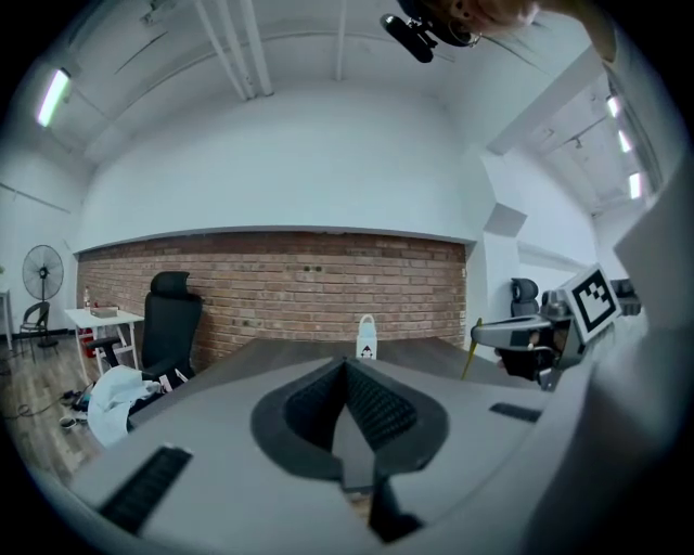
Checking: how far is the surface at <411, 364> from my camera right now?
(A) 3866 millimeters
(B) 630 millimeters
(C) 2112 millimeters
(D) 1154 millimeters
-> B
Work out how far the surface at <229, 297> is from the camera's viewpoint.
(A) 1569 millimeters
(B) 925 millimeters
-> B
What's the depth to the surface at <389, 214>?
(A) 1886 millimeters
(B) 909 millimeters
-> B
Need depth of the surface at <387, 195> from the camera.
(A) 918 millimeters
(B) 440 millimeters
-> A
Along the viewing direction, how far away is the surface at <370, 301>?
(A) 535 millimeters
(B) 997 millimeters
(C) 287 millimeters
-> B
